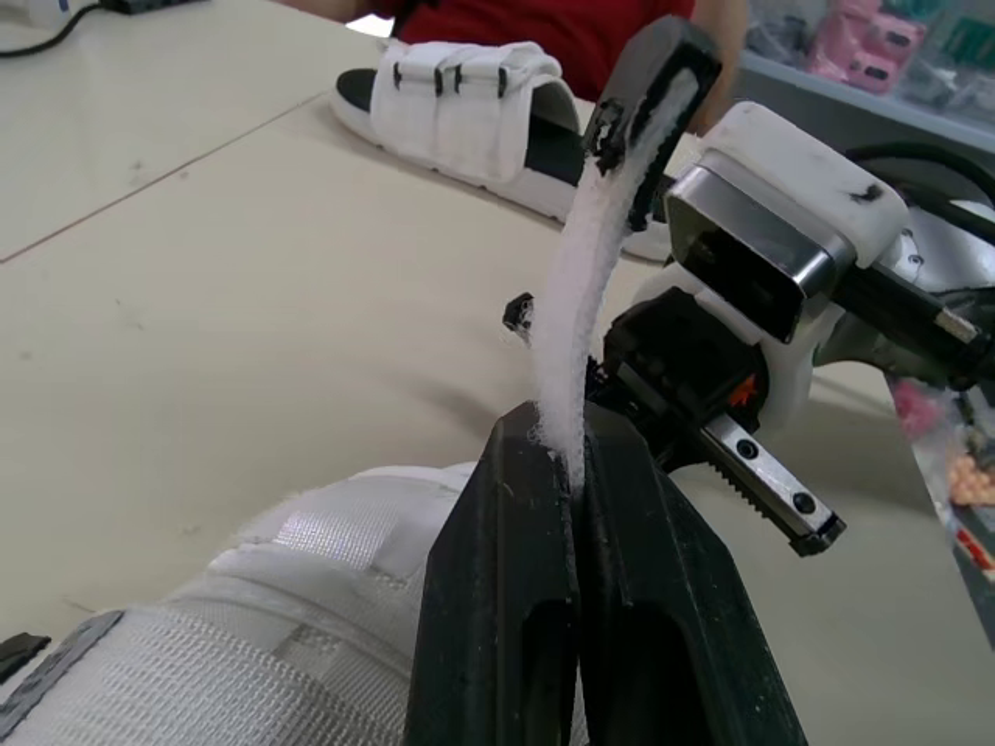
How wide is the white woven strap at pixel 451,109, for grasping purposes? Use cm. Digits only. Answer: 7.8
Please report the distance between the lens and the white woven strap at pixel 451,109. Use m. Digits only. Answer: 0.357
